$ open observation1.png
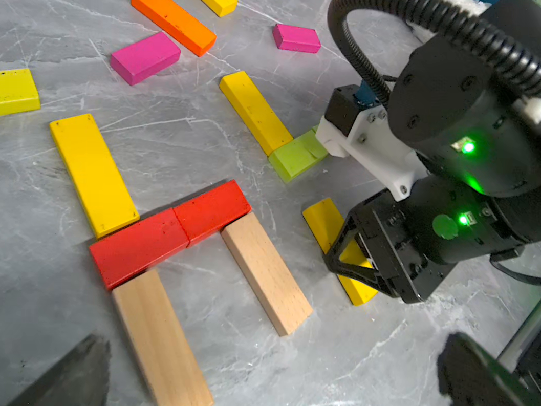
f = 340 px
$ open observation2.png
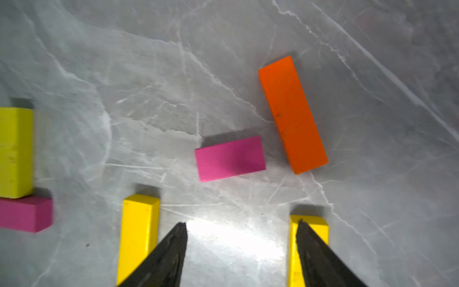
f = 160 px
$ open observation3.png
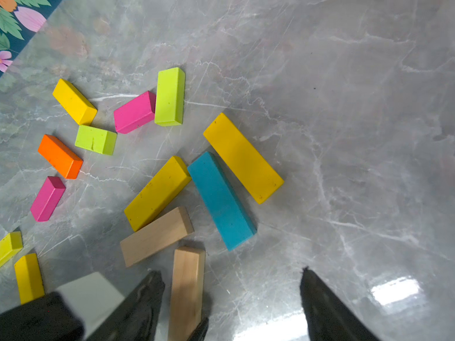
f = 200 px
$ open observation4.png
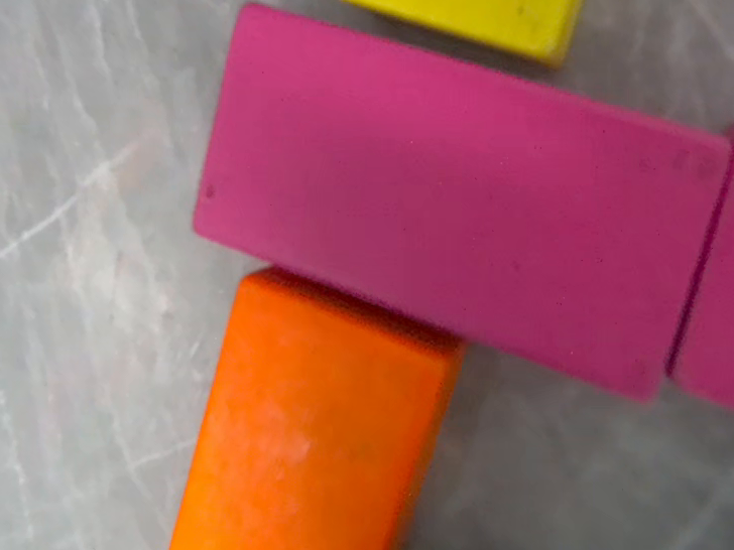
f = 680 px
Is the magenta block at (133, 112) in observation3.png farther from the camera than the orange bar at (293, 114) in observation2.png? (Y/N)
Y
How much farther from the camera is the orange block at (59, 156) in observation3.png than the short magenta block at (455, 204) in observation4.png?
214 mm
